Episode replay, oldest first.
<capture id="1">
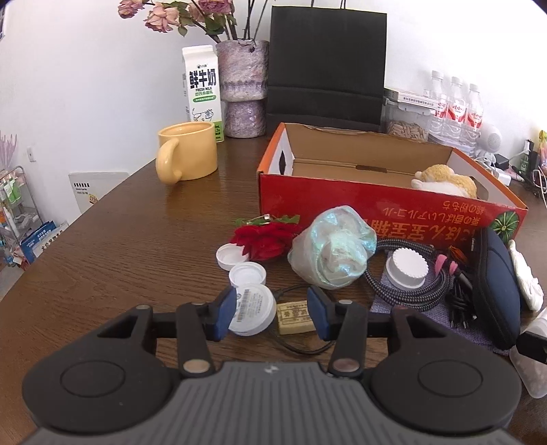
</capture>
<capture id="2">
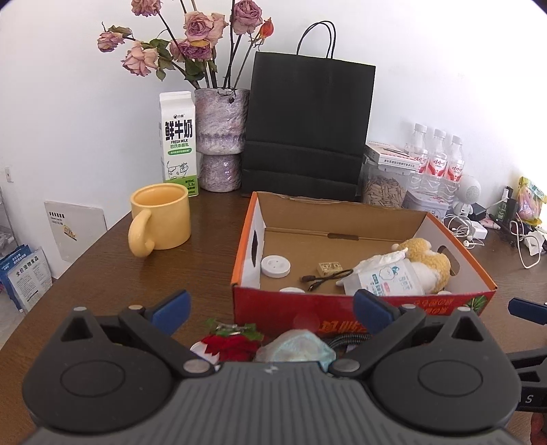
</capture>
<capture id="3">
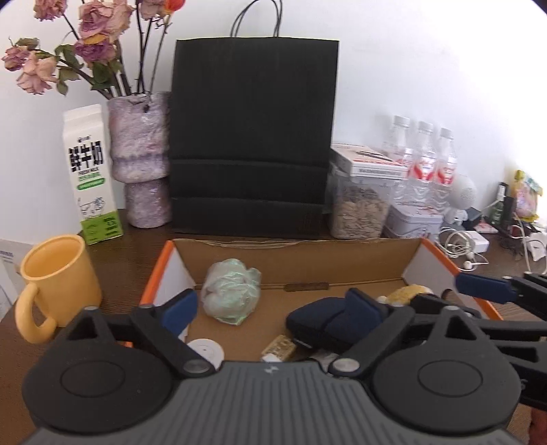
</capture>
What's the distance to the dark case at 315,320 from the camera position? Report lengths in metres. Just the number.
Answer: 0.210
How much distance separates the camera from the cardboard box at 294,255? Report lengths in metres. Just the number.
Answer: 0.293
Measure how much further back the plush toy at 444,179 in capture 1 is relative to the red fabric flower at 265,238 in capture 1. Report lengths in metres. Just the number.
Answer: 0.080
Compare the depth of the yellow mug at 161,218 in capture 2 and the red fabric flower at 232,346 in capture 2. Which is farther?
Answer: yellow mug
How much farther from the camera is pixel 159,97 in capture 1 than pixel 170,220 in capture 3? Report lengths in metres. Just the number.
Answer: 0.206
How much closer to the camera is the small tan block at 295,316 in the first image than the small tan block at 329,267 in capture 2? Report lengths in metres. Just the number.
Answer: 0.178
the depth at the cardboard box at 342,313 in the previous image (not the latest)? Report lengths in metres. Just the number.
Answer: 0.228
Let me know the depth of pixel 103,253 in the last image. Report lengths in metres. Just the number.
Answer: 0.352
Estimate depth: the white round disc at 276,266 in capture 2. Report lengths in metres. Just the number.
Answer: 0.347
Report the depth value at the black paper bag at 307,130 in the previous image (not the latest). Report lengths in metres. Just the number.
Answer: 0.499
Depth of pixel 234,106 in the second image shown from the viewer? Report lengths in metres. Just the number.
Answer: 0.489
